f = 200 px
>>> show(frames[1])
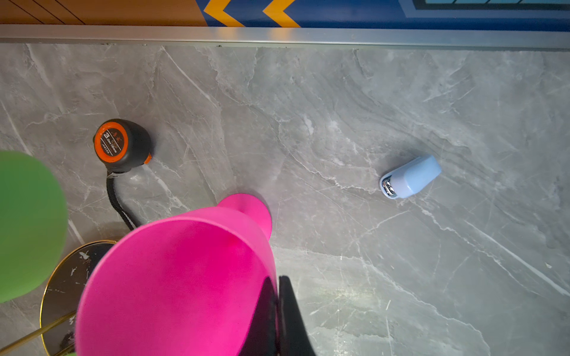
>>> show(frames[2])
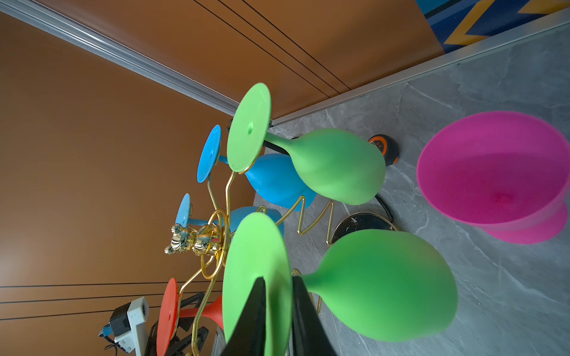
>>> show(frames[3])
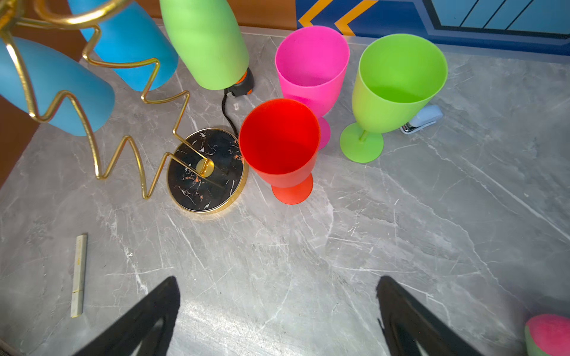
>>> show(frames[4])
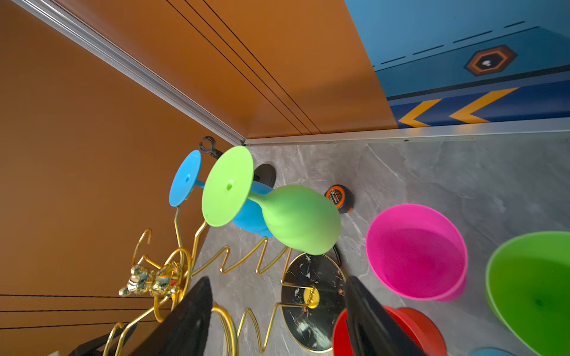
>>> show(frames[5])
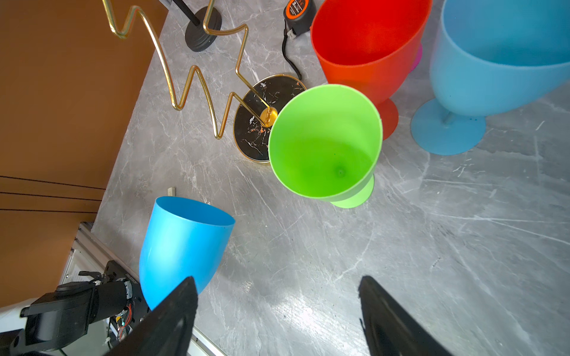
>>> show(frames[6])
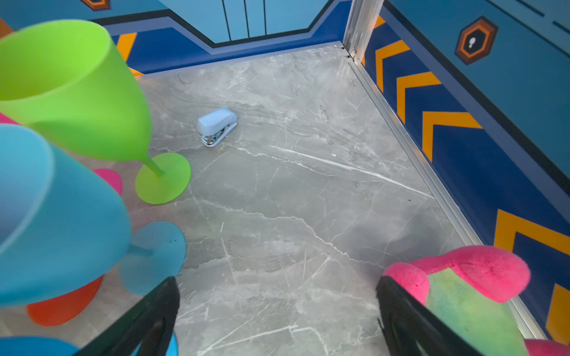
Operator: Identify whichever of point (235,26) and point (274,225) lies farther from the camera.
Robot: point (235,26)
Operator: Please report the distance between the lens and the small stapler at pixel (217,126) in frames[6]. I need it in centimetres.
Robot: 28.4 centimeters
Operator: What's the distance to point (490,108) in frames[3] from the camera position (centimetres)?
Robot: 34.2 centimeters
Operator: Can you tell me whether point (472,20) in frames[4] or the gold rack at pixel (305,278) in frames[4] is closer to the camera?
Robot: point (472,20) in frames[4]
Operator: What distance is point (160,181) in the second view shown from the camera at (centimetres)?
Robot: 66.4 centimeters
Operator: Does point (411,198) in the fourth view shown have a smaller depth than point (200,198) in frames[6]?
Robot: nope
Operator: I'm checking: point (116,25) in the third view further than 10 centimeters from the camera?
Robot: yep
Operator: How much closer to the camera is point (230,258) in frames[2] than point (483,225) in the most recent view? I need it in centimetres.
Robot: 14.7 centimeters
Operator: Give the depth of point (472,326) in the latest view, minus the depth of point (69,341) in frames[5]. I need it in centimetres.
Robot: -18.6 centimeters
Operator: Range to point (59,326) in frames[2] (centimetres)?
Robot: 54.0 centimeters
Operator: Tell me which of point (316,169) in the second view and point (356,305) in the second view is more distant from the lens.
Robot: point (316,169) in the second view
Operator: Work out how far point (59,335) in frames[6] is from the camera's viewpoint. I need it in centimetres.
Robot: 20.0 centimeters
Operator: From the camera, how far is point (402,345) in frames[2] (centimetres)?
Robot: 29.6 centimeters
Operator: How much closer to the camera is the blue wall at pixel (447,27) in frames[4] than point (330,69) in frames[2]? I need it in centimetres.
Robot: 23.1 centimeters
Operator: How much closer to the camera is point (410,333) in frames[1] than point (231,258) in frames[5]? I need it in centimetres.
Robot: 12.6 centimeters
